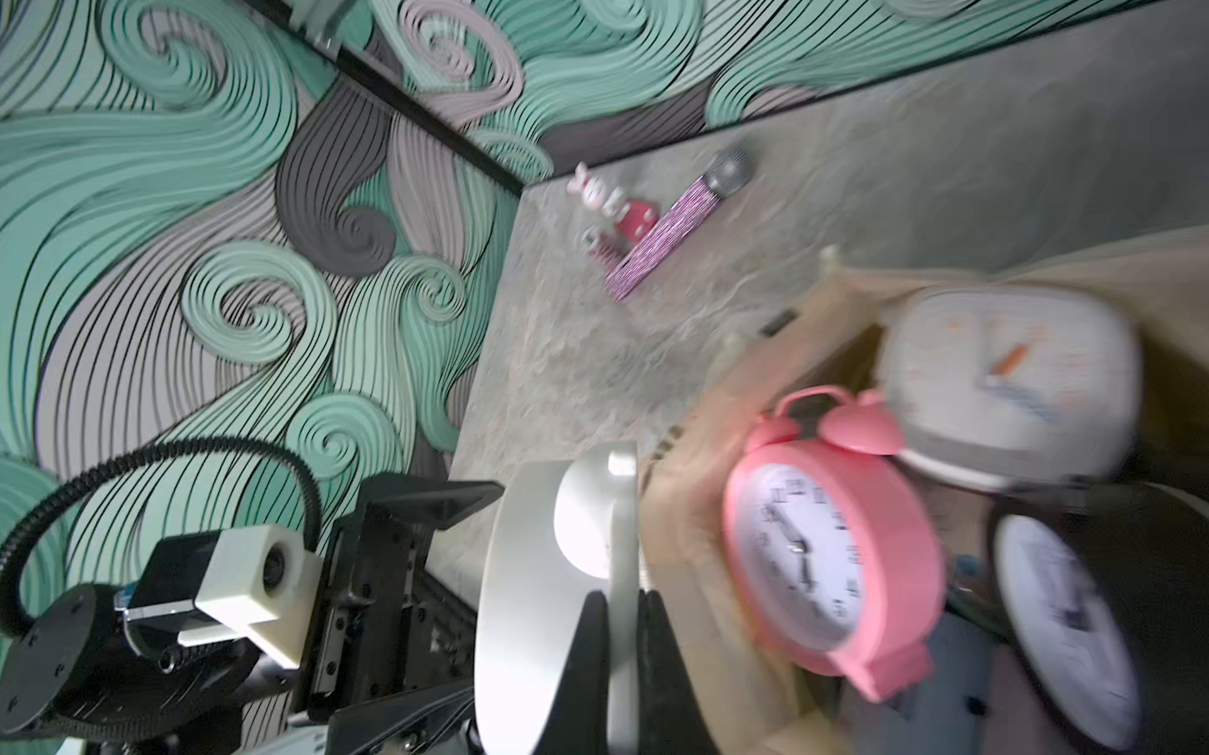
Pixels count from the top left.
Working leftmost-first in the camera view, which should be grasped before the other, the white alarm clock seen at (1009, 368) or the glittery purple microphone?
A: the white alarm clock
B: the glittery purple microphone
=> B
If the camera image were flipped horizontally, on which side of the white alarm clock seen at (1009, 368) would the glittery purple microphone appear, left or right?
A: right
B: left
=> A
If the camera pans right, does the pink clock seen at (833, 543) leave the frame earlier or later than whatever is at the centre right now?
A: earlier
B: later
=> B
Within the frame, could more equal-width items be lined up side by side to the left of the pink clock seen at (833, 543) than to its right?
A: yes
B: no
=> A
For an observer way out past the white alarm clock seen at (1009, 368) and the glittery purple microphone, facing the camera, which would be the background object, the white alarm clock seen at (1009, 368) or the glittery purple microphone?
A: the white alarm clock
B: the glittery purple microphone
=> A
